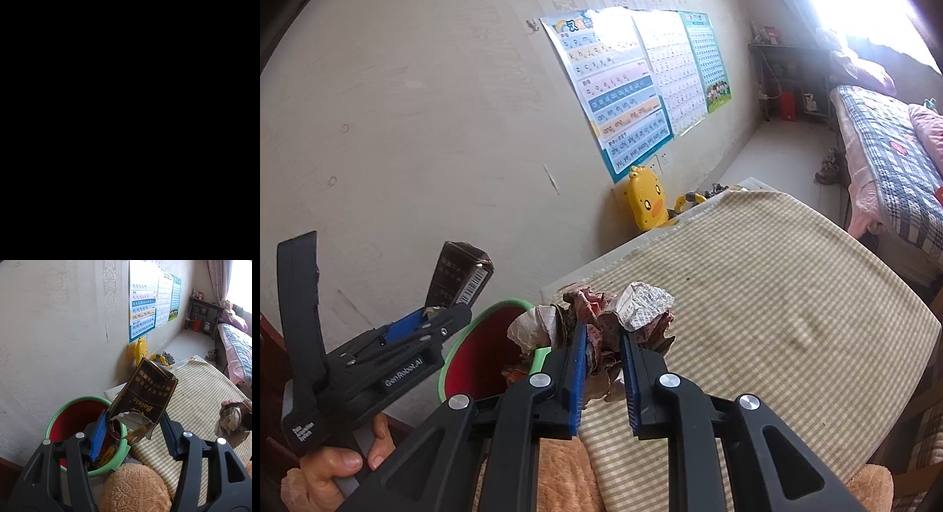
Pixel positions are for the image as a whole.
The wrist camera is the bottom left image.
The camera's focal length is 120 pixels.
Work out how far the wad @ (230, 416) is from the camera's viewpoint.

9.0cm

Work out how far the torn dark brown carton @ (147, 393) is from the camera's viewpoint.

11.8cm

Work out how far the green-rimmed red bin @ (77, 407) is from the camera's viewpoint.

37.3cm

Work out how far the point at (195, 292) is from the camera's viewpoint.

159.9cm

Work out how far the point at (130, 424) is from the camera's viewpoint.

11.1cm

